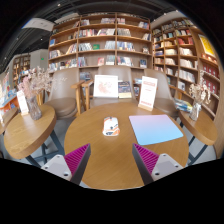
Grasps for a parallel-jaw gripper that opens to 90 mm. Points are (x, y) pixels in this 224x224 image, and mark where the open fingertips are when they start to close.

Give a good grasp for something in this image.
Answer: [[101, 126], [119, 126]]

